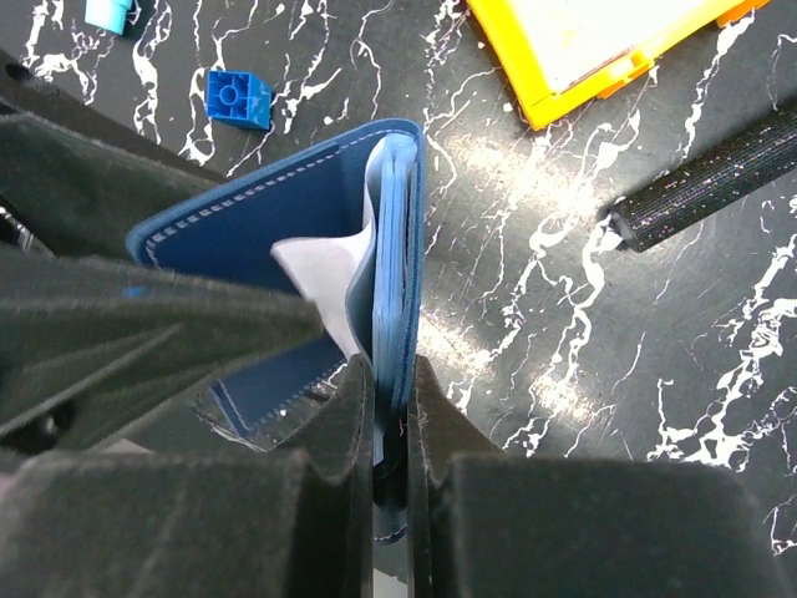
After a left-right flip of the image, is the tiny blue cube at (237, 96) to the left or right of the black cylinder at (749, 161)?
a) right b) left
a)
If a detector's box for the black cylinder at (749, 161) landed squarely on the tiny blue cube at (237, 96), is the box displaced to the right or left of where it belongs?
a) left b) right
a)
